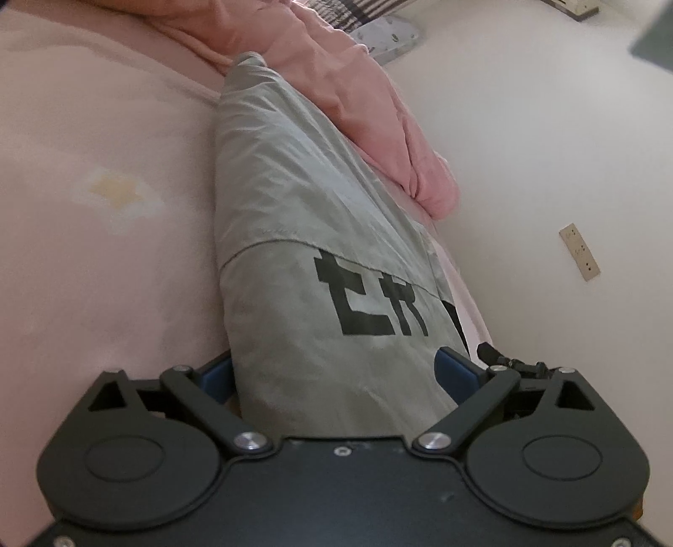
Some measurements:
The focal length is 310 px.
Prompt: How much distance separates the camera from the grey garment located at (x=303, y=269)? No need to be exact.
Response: Approximately 5 inches.

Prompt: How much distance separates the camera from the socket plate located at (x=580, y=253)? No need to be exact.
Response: Approximately 42 inches.

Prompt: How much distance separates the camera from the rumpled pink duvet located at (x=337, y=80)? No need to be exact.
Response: Approximately 19 inches.

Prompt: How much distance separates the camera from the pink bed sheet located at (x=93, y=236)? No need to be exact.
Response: Approximately 4 inches.

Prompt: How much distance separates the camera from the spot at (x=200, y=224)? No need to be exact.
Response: Approximately 6 inches.

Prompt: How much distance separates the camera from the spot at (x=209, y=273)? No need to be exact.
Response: Approximately 5 inches.

